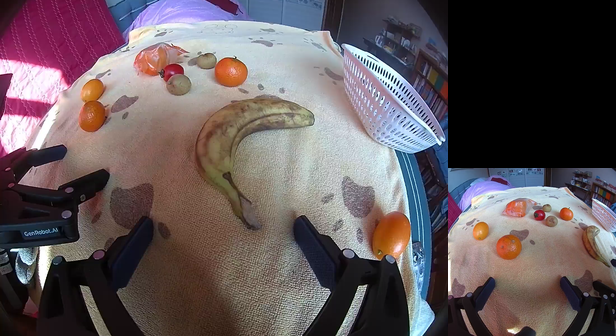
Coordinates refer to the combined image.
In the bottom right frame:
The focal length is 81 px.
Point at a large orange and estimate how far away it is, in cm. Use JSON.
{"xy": [508, 247], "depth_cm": 11.1}
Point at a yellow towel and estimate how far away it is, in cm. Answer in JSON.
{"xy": [528, 267], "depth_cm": 12.2}
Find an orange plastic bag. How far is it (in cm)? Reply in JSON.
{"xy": [517, 207], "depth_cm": 17.0}
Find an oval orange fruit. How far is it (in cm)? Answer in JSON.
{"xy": [481, 230], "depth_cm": 14.3}
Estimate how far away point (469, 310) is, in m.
0.04
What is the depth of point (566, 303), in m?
0.09
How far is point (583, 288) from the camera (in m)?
0.10
